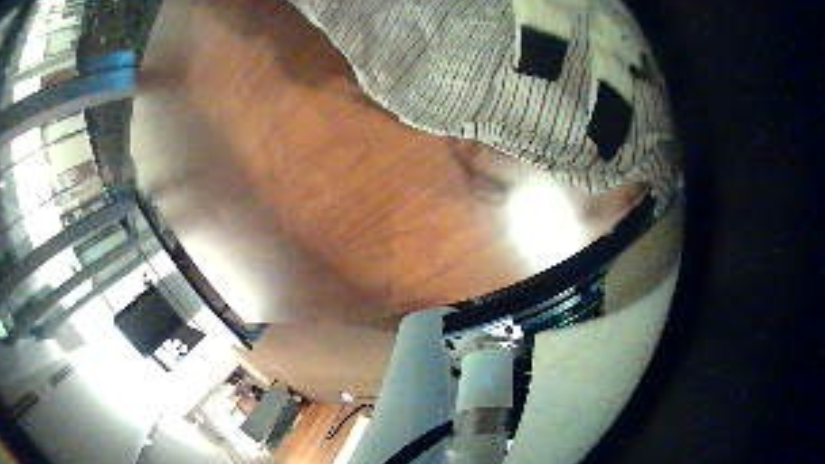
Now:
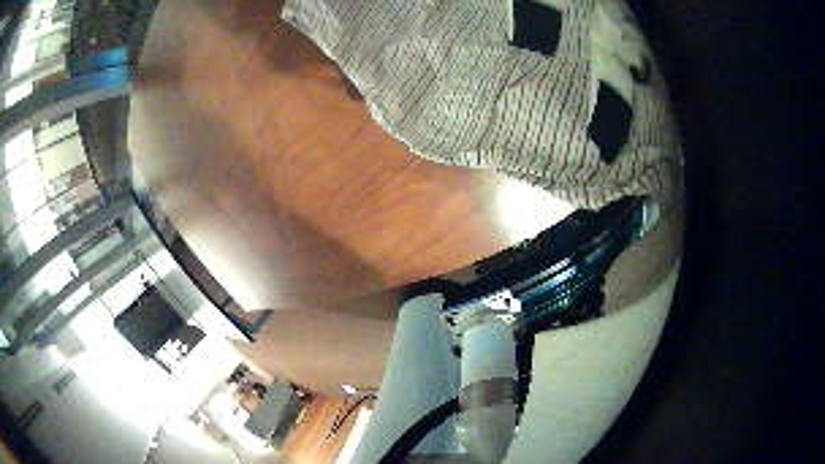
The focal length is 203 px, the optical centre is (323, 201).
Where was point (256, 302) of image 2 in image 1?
[254, 312]
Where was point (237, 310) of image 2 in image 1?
[235, 318]
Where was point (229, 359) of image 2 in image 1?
[227, 361]
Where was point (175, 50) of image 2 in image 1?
[181, 50]
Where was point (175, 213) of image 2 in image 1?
[175, 217]
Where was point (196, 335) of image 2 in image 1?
[196, 335]
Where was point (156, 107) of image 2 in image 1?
[160, 107]
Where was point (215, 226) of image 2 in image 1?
[216, 233]
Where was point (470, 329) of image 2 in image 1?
[470, 354]
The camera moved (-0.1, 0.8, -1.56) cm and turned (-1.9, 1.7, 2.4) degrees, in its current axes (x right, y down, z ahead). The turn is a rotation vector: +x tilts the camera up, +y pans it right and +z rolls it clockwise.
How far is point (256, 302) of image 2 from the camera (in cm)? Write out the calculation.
Match in image 1: (254, 312)
Lens distortion: too large to triangulate
Depth ≈ 45.3 cm
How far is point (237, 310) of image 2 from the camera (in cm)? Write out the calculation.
Match in image 1: (235, 318)
Lens distortion: too large to triangulate
Depth ≈ 250.1 cm
